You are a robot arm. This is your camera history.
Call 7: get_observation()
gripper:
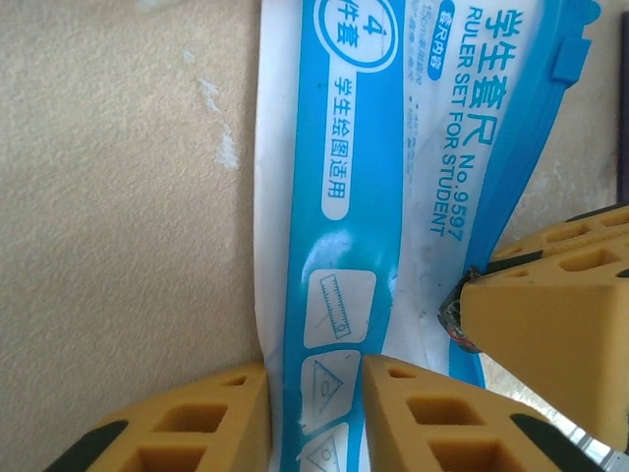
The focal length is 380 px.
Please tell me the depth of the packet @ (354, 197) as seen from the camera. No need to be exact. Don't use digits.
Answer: Eight centimetres
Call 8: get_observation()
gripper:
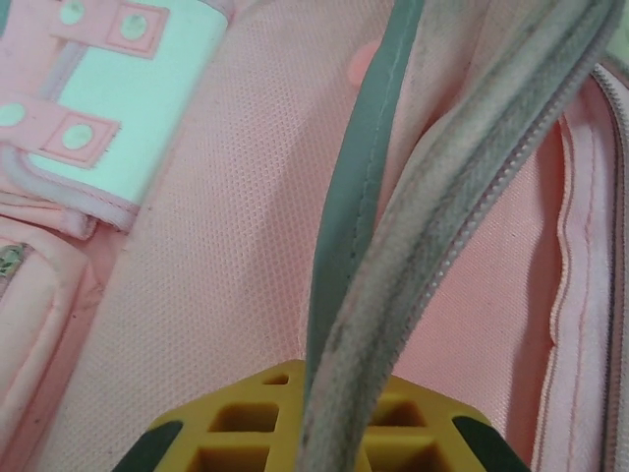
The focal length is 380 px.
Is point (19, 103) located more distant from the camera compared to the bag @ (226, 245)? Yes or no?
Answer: Yes
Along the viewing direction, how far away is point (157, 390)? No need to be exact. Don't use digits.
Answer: Eleven centimetres
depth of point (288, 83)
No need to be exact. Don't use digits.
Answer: Fourteen centimetres
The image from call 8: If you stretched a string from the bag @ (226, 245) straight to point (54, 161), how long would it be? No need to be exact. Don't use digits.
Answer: Nine centimetres
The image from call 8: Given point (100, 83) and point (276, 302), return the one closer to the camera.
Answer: Point (276, 302)
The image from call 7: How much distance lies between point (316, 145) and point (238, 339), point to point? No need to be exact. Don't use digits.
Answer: Five centimetres
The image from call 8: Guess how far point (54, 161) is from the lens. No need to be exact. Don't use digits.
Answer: Fifteen centimetres
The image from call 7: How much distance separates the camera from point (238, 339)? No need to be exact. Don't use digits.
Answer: Nine centimetres
